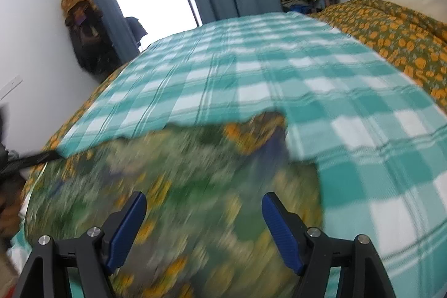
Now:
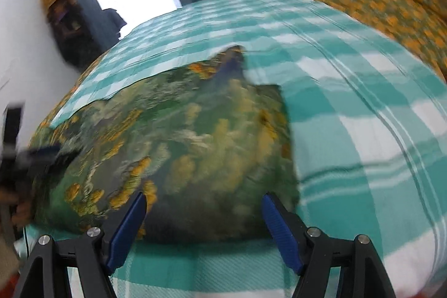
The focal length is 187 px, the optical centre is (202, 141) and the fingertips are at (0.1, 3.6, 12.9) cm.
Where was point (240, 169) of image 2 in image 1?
[277, 282]
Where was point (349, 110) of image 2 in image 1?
[379, 193]
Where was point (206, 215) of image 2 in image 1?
out of view
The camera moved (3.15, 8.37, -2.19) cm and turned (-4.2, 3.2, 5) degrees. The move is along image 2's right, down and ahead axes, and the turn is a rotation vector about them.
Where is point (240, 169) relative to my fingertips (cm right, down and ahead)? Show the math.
In image 1: (277, 282)
Lens distortion: too large to triangulate
Estimated depth ≈ 14.9 cm
Right of the camera = (x − centre x) × depth ÷ focal length = (240 − 202) × 14.9 ÷ 187 = 3.0 cm
Down from the camera = (y − centre y) × depth ÷ focal length = (169 − 141) × 14.9 ÷ 187 = 2.2 cm
Offset = (right, down, depth) − fingertips = (3.0, 2.2, 14.9) − (0.1, 3.6, 12.9) = (2.9, -1.4, 2.0) cm
If I closed now, would that point be between the fingertips? no
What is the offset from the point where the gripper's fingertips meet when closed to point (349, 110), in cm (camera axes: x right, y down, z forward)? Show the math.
In image 1: (379, 193)
Lens distortion: too large to triangulate
Estimated depth ≈ 21.1 cm
Right of the camera ≈ 21.8 cm
Down from the camera ≈ -4.6 cm
Offset = (right, down, depth) − fingertips = (21.8, -4.6, 21.1) − (0.1, 3.6, 12.9) = (21.7, -8.2, 8.2) cm
If I closed now, would that point be between the fingertips? no
